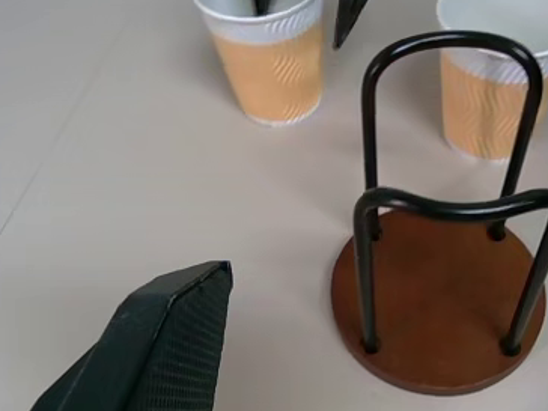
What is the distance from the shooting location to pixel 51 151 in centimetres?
39.8

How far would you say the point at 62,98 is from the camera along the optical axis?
16.86 inches

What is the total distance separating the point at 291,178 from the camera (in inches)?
13.90

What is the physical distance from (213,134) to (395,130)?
0.376ft

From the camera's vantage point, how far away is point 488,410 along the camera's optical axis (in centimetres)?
25.1

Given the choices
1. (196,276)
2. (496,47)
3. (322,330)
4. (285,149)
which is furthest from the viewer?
(285,149)

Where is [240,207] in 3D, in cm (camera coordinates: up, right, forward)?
(-0.1, -1.9, 34.5)

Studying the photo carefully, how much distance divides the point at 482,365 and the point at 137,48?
0.329 metres

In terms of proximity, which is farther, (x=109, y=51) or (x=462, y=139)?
(x=109, y=51)

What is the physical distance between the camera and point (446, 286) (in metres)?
0.282

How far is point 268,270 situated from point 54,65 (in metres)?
0.248

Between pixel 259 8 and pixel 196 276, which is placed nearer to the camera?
pixel 196 276

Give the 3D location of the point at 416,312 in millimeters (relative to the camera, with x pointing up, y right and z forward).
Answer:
(-51, 68, 277)

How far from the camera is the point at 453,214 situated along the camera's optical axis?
170 mm

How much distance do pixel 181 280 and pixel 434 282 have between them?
0.717 feet

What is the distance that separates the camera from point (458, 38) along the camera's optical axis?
21.8 centimetres

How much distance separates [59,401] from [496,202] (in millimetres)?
137

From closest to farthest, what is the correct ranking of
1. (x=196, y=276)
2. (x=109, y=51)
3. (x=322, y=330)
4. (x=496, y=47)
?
(x=196, y=276), (x=496, y=47), (x=322, y=330), (x=109, y=51)

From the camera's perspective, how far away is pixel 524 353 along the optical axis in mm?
257

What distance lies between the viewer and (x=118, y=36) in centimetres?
46.1

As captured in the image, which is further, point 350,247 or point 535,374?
point 350,247

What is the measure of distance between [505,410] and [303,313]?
0.105 meters

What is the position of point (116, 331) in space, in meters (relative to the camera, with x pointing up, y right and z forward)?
(-0.016, -0.019, 0.074)
